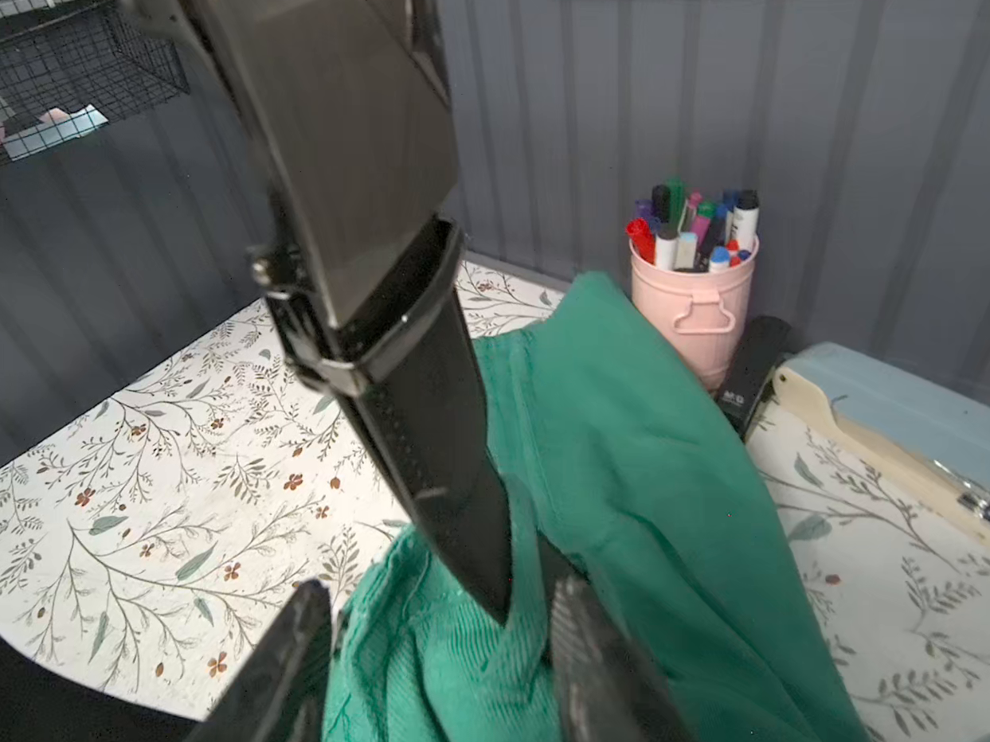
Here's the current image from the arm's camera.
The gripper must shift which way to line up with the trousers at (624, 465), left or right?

Right for the trousers at (624, 465).

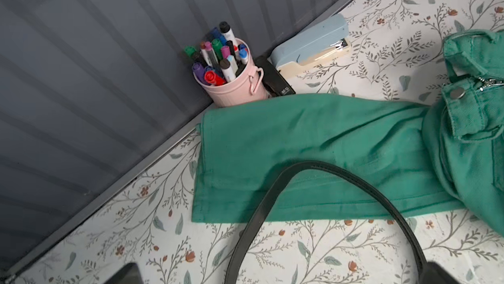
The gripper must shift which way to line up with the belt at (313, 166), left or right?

Right for the belt at (313, 166).

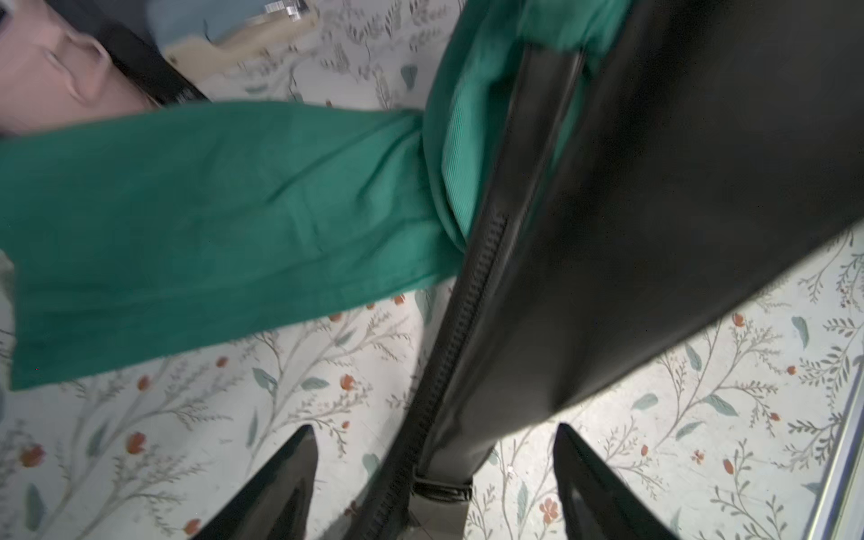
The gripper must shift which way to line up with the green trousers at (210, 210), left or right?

Left for the green trousers at (210, 210).

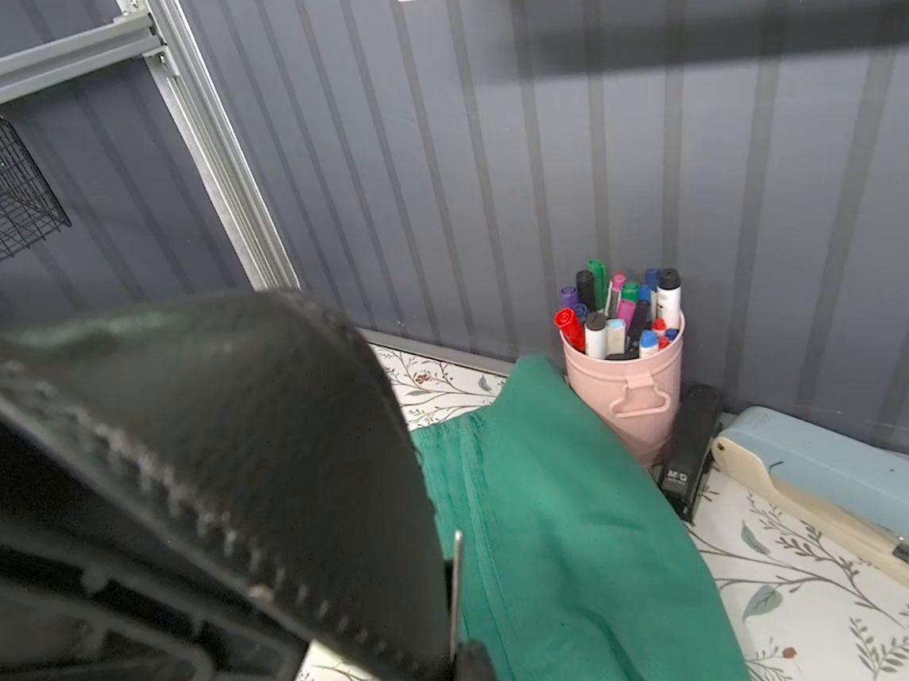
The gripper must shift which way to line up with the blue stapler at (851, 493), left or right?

Right for the blue stapler at (851, 493).

